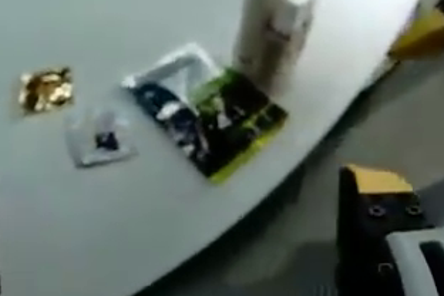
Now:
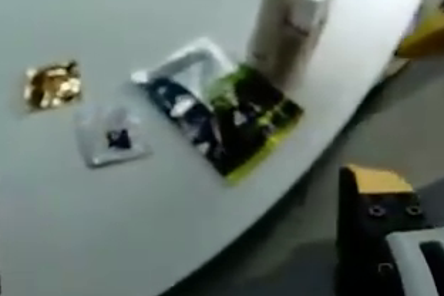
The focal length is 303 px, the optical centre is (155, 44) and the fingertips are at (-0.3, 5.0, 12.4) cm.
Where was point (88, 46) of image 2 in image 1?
[81, 52]
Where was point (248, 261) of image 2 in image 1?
[234, 259]
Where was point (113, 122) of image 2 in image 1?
[101, 125]
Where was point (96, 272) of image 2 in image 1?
[83, 267]
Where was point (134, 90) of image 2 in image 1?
[123, 94]
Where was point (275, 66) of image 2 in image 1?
[259, 69]
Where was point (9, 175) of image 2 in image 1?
[7, 176]
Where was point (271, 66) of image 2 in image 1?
[255, 69]
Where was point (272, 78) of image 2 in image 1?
[257, 82]
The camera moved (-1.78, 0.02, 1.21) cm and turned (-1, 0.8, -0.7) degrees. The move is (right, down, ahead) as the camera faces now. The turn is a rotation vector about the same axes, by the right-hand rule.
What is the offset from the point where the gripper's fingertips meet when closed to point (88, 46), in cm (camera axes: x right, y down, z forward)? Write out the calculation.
Same point in image 1: (81, 52)
Lens distortion: small
Corrected for the turn = (81, 52) rotated by (1, -0.8, 0.7) degrees = (76, 46)
Parallax in x = 76 - 88 = -12 px
Pixels from centre = 76 - 155 = -79 px
Depth = (focal length * move right - pixels from centre * move ahead) / parallax = (303 * (-1.78) - (-79) * 1.21) / (-12) = (-539.34 - (-95.59)) / (-12) = -443.75 / (-12) = 37.0 cm
Right of the camera = (x - centre x) * depth / focal length = (88 - 155) * 37.0 / 303 = -8.2 cm
Down from the camera = (y - centre y) * depth / focal length = (46 - 44) * 37.0 / 303 = 0.2 cm
From the fingertips = (right, down, depth) - fingertips = (-8.2, 0.2, 37.0) - (-0.3, 5.0, 12.4) = (-7.9, -4.8, 24.6) cm
Between the fingers? no
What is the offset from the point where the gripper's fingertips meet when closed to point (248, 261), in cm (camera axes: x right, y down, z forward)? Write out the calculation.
Same point in image 1: (234, 259)
Lens distortion: too large to triangulate
Estimated depth ≈ 18.7 cm
Right of the camera ≈ 7.4 cm
Down from the camera ≈ 17.2 cm
From the fingertips = (right, down, depth) - fingertips = (7.4, 17.2, 18.7) - (-0.3, 5.0, 12.4) = (7.7, 12.2, 6.3) cm
Between the fingers? no
